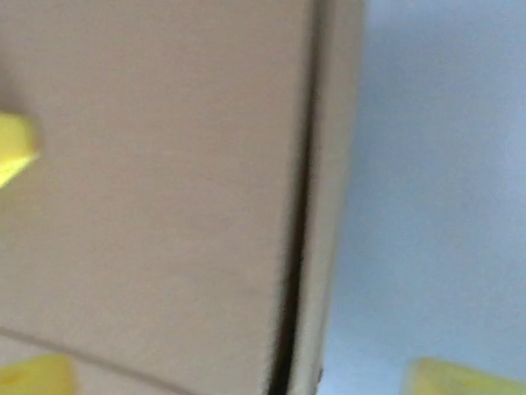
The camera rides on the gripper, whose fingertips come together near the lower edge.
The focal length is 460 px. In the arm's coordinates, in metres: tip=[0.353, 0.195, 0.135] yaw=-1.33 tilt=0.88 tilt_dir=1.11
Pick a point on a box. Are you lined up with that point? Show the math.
Box: at (180, 69)
Spot straight below the gripper: (446, 312)
Error right in the picture ≈ -0.049 m
Error up in the picture ≈ 0.084 m
Picture right, in the arm's axes = (cos(yaw), sin(yaw)) = (cos(-1.33), sin(-1.33)) = (0.238, -0.971)
Picture up, in the arm's axes = (-sin(yaw), cos(yaw)) = (0.971, 0.238)
Move = error right · picture right + error up · picture up = -0.049 · (0.238, -0.971) + 0.084 · (0.971, 0.238) = (0.070, 0.068) m
New position = tip + move = (0.353, 0.195) + (0.070, 0.068) = (0.423, 0.263) m
Distance to move = √(0.070² + 0.068²) = 0.098 m
Lined up (within 0.02 m)? 0.098 ≥ 0.02, so no
